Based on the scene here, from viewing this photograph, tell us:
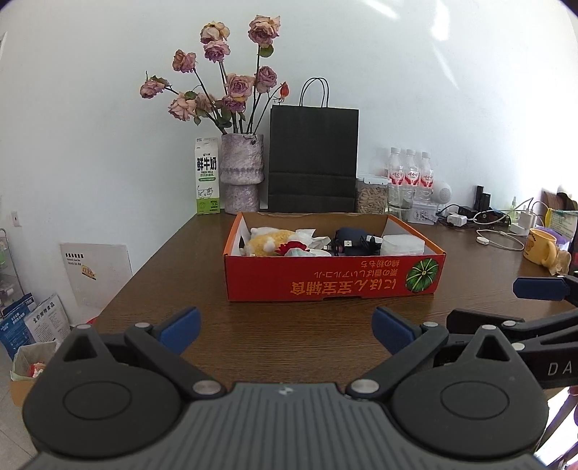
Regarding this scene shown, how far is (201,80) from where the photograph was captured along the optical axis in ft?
2.404

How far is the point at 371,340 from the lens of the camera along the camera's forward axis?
29.3 centimetres

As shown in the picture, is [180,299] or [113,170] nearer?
[180,299]

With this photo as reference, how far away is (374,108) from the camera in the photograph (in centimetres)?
77.5

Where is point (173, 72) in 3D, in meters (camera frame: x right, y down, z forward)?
(-0.379, -0.569, 0.717)

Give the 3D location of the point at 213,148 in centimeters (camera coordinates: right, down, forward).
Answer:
(-21.4, -27.2, 73.9)

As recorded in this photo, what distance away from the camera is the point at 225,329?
0.309 metres

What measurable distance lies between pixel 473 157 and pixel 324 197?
640 mm

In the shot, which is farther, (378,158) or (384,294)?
(378,158)

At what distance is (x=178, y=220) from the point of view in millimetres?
901

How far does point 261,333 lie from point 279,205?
0.512 m

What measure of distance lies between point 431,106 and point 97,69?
4.109 ft

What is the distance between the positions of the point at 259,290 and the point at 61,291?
1313mm

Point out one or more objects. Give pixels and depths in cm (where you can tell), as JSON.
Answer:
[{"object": "brown wooden table", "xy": [289, 325], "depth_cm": 32.0}, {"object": "red cardboard box", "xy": [325, 282], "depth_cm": 35.6}, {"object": "yellow plush toy", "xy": [269, 239], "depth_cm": 43.2}, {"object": "black paper bag", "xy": [313, 159], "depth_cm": 73.6}, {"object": "clear plastic case", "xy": [403, 244]}, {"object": "milk carton", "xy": [207, 177], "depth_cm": 76.0}]

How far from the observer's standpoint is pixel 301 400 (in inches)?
2.14

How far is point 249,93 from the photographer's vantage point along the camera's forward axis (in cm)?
60.4

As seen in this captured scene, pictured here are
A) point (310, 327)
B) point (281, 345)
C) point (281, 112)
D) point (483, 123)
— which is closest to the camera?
point (281, 345)

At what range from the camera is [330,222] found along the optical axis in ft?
1.822
